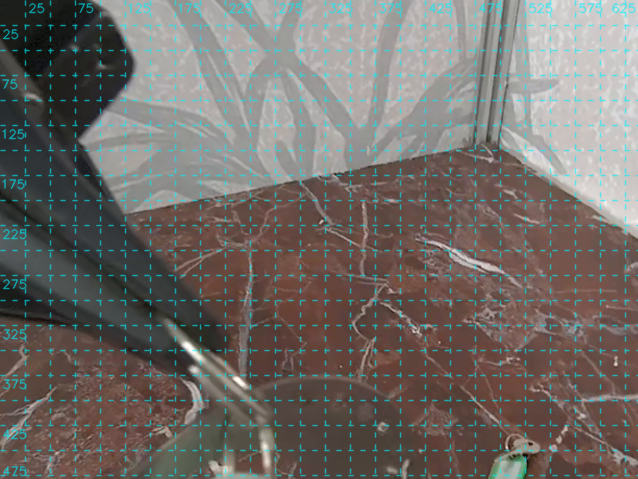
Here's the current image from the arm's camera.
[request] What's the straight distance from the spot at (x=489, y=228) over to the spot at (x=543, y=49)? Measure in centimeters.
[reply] 25.9 centimeters.
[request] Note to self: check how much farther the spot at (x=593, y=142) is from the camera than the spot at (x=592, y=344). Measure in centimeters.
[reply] 22.9 centimeters.
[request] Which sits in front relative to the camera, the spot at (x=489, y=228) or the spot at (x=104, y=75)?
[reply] The spot at (x=104, y=75).
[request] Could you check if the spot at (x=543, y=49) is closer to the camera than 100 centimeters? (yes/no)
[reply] Yes.
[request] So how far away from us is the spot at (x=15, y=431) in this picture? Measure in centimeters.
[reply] 43.6 centimeters.
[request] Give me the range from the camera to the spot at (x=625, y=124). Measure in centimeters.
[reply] 66.1 centimeters.
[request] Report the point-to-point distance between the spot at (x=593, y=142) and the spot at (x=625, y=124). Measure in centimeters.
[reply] 5.2 centimeters.
